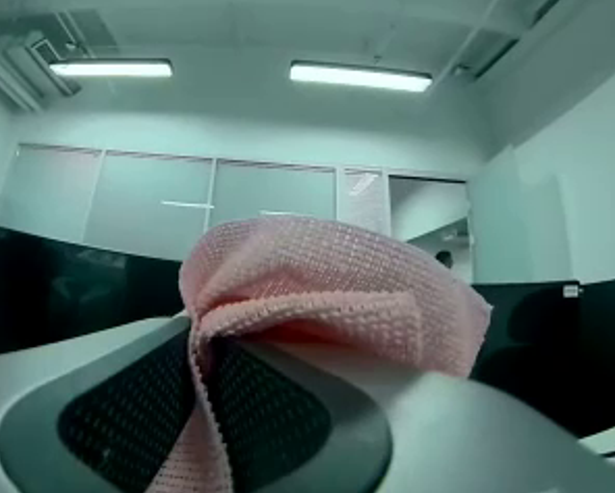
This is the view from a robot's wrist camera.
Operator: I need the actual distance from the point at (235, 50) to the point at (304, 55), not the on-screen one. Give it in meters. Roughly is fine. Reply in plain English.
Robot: About 0.8 metres, straight-line.
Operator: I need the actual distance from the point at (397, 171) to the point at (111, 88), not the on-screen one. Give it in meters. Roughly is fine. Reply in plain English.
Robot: About 3.2 metres, straight-line.
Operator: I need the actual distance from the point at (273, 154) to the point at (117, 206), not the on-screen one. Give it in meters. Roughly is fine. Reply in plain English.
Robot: About 1.6 metres, straight-line.
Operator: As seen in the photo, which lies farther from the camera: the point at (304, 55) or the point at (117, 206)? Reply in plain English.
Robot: I think the point at (304, 55).
